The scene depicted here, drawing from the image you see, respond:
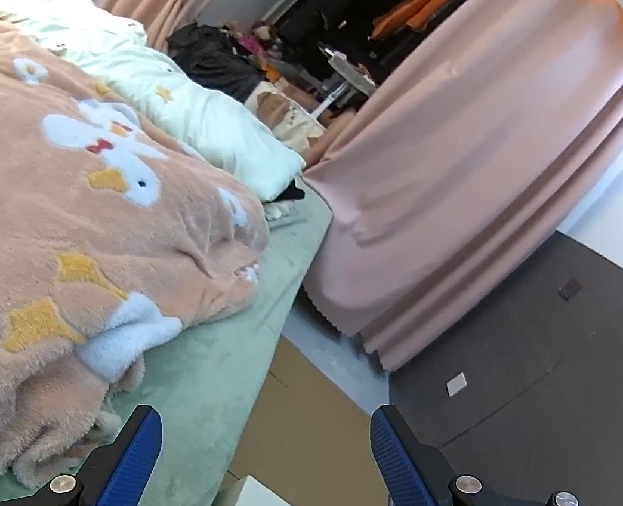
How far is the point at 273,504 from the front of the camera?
285 mm

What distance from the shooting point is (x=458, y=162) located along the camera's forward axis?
4.672 feet

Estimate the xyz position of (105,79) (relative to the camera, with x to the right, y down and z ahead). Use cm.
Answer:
(-41.8, -39.6, 63.9)

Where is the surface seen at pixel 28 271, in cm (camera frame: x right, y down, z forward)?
(-18.0, 0.5, 18.5)

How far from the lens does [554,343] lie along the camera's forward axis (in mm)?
1078

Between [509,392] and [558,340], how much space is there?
0.261m

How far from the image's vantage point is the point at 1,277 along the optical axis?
0.547ft

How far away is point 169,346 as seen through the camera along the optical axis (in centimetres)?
34.9

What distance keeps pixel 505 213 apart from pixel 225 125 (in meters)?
1.253

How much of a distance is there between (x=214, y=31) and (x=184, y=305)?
1762 millimetres

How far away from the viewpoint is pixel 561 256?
4.560 ft

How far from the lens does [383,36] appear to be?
177.4 cm

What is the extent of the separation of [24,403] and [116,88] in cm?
69.8

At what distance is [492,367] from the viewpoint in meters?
1.269

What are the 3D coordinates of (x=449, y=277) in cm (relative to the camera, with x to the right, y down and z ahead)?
(62.1, 9.1, 156.9)

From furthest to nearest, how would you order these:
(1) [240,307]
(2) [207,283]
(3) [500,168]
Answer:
(3) [500,168], (1) [240,307], (2) [207,283]

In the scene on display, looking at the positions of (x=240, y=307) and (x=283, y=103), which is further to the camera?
(x=283, y=103)

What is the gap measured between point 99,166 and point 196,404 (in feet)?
0.860

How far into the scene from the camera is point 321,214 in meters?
1.269

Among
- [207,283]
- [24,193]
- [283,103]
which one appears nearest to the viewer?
[24,193]

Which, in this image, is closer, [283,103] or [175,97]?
[175,97]

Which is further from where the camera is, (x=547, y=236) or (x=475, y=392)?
(x=547, y=236)

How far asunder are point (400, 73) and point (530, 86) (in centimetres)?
59.7
